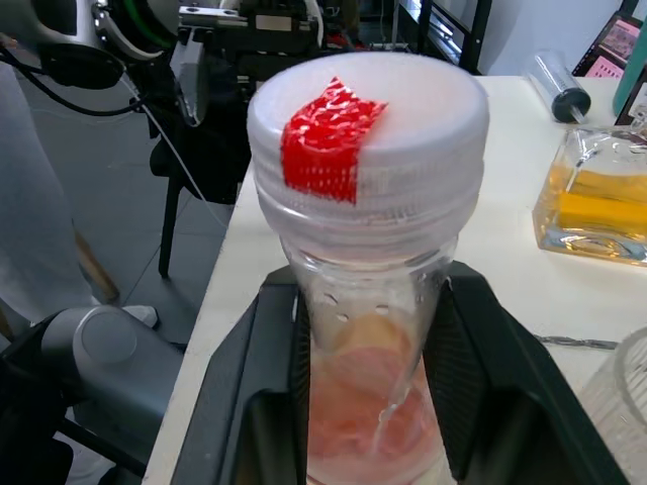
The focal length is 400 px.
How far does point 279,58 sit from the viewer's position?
0.749 feet

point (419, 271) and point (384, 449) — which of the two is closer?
point (419, 271)

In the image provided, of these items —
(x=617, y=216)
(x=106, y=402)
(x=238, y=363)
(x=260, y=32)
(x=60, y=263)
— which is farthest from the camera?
(x=60, y=263)

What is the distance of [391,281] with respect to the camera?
2.66 inches

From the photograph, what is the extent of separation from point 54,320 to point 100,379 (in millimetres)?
78

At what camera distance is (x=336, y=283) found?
0.226ft

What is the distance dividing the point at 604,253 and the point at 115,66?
405 mm

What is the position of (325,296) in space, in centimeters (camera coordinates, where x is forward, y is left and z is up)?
(7.2, 0.0, -1.1)

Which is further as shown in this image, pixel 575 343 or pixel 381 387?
pixel 575 343

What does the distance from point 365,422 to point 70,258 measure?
38.41 inches

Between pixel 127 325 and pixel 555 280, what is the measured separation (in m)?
0.391

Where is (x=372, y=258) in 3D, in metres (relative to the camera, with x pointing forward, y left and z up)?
(0.063, -0.008, -0.003)

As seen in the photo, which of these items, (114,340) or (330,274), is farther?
(114,340)

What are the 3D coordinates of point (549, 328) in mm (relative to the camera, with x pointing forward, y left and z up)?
(259, -149, -60)

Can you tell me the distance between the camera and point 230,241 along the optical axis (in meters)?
0.316

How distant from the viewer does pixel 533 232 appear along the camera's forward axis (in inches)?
13.10

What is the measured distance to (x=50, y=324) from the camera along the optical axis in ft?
1.253

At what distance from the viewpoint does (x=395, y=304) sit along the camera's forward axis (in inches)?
2.83

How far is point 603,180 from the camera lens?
0.281 meters

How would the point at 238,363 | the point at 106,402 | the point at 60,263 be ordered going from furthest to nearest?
the point at 60,263, the point at 106,402, the point at 238,363

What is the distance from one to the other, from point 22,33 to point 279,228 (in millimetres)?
321

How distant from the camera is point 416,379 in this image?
8.9 centimetres
